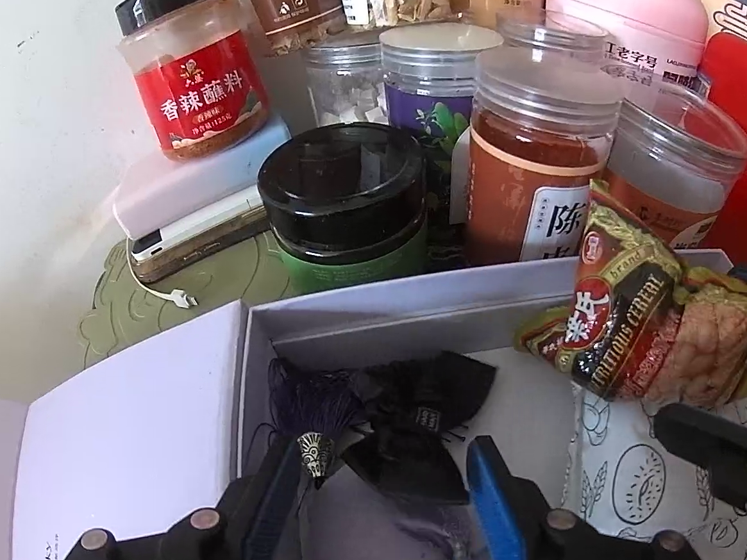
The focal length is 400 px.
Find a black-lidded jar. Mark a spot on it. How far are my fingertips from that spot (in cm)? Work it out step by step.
Where the fingertips would meet: at (383, 437), depth ≈ 13.1 cm
Black-lidded jar: at (342, 193), depth ≈ 14.3 cm
Ahead = object depth − fingertip depth = 14.3 − 13.1 = 1.2 cm
Right of the fingertips ≈ -1.6 cm
Down from the fingertips ≈ -8.9 cm
Distance = √(ahead² + right² + down²) = √(1.2² + (-1.6)² + (-8.9)²) = 9.1 cm
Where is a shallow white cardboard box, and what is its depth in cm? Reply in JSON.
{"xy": [134, 444], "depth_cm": 12.5}
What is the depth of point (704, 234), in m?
0.144
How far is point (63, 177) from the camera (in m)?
0.199
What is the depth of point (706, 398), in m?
0.107
